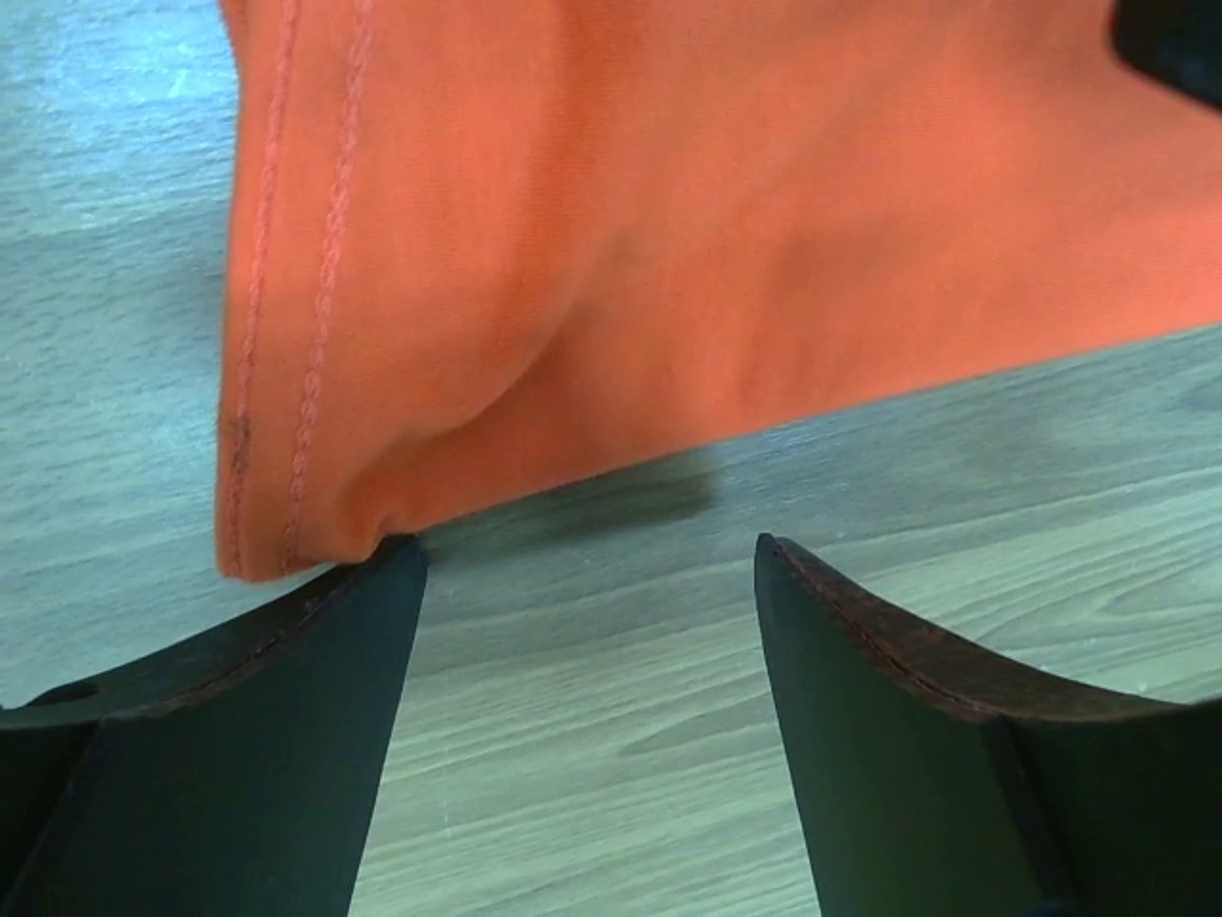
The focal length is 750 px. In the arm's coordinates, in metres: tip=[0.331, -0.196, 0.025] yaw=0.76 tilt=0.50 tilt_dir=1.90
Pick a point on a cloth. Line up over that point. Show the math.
Cloth: at (554, 239)
Spot straight below the gripper: (578, 527)
Error right in the image ~ -0.006 m
Error up in the image ~ 0.062 m
Image right, in the arm's axes = (cos(yaw), sin(yaw)) = (cos(0.76), sin(0.76)) = (0.725, 0.689)
Image up, in the arm's axes = (-sin(yaw), cos(yaw)) = (-0.689, 0.725)
Move = error right * image right + error up * image up = -0.006 * (0.725, 0.689) + 0.062 * (-0.689, 0.725) = (-0.047, 0.041) m
Goal = tip + move = (0.331, -0.196) + (-0.047, 0.041) = (0.284, -0.155) m
Distance to move = sqrt((-0.047)**2 + 0.041**2) = 0.062 m
Lined up to begin with (within 0.02 m)? 0.062 >= 0.02, so no
